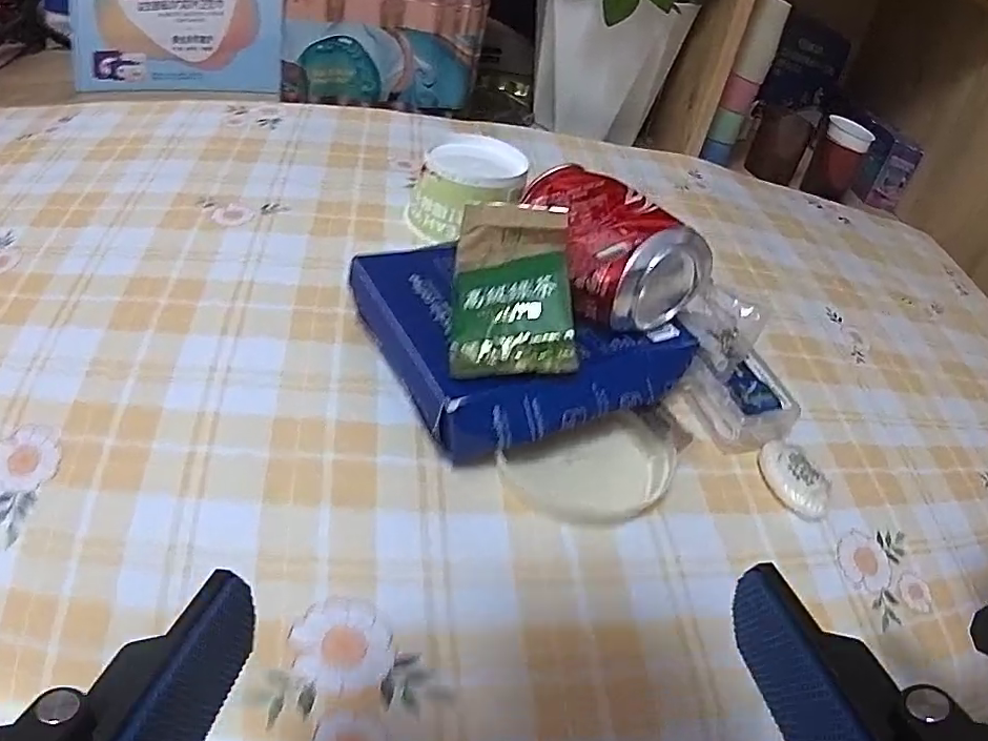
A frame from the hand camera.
Side to side, the width of the green packet at (514, 322) is about 54 mm.
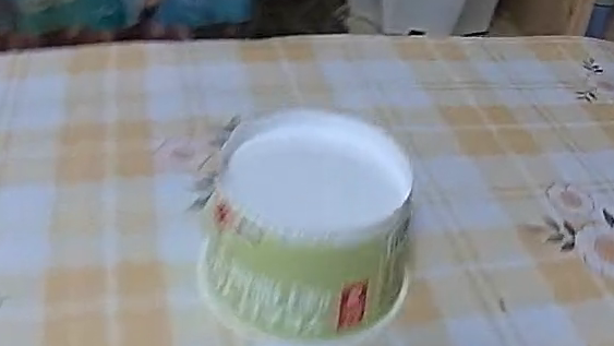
Side to side, the width of the white lid at (303, 173) is about 70 mm.
